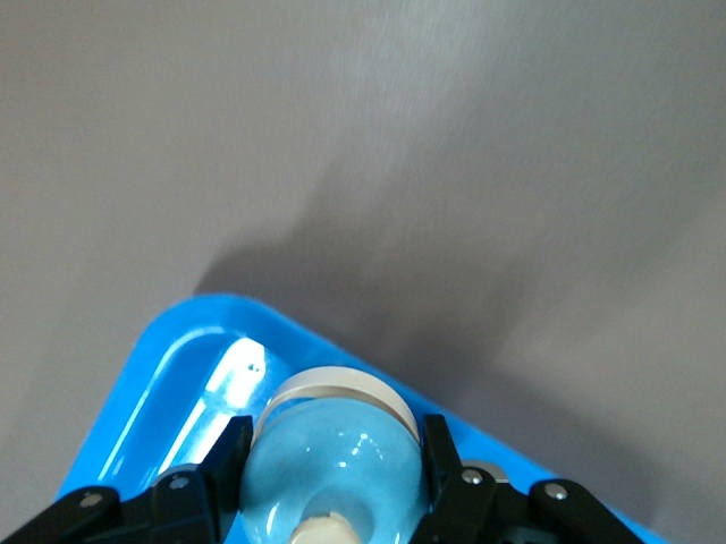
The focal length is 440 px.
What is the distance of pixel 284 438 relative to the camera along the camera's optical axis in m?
0.121

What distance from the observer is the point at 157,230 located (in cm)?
18.0

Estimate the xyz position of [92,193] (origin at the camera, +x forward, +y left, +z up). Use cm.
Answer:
(17.8, 11.2, 3.3)

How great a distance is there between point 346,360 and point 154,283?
0.091 m

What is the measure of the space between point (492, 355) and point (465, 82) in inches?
4.28

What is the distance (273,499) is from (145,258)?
0.379ft

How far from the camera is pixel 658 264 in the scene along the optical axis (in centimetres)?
17.2

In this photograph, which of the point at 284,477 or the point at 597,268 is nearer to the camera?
the point at 284,477

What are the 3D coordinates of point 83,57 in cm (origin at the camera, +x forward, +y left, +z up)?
(16.8, 10.9, 8.4)

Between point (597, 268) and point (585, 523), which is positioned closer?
point (585, 523)

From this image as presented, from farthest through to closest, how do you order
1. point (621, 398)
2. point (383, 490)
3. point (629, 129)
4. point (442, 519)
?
point (621, 398) → point (629, 129) → point (383, 490) → point (442, 519)

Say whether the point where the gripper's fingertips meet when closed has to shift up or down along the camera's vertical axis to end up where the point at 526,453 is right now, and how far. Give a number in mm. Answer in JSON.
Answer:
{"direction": "down", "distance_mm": 19}

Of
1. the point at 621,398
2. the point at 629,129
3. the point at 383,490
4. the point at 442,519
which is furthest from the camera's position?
the point at 621,398

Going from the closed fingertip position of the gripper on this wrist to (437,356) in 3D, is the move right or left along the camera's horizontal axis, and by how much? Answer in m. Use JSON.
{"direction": "right", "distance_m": 0.041}

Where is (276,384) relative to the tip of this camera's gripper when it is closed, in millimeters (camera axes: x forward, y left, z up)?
(22, 27, 13)

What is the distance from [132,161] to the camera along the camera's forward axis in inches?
6.88

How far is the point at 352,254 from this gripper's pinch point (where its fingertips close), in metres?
0.069

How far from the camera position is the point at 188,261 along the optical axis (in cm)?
18.2

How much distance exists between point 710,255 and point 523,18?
11.6cm

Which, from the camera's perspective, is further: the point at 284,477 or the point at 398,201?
the point at 398,201

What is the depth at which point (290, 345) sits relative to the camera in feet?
0.502

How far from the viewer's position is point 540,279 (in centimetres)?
17.6

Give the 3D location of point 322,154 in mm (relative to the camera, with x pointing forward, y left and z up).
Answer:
(170, 17, 46)

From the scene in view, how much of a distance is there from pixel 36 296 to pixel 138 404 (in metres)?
0.078

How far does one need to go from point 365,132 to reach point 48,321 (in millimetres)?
160

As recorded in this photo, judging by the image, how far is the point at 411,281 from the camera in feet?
0.586

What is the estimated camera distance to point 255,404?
7.40 inches
